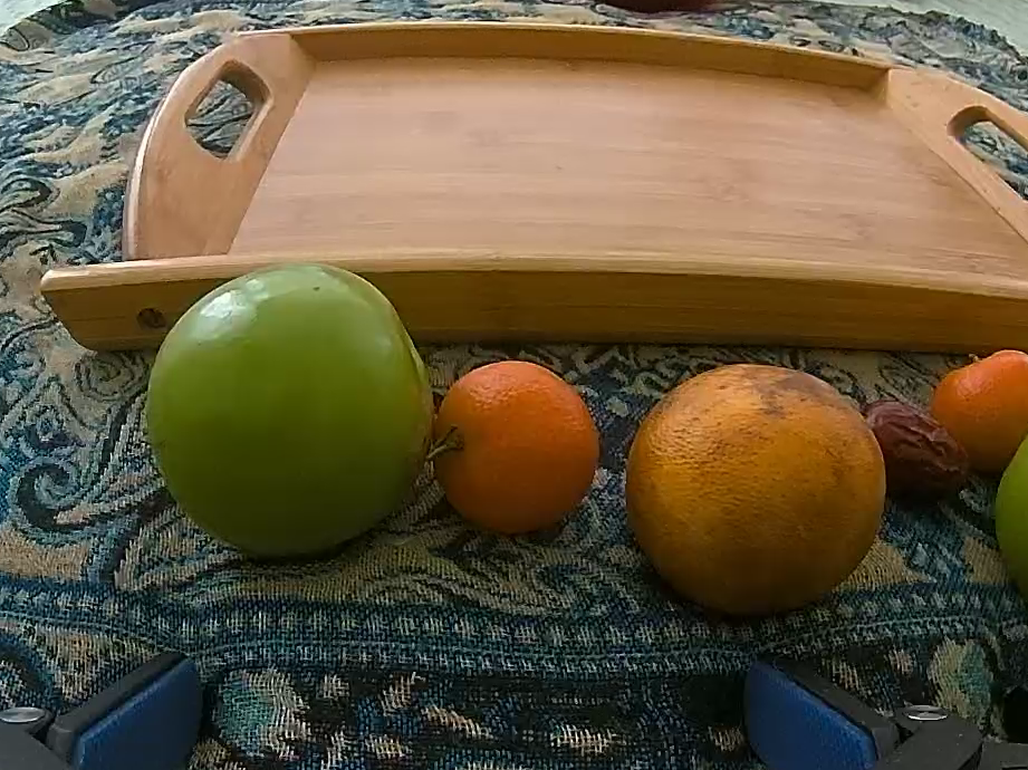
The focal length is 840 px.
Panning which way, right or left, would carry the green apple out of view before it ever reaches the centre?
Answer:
right
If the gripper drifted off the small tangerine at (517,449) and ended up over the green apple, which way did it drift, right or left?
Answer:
left
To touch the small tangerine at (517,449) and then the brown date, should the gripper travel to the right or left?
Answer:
right
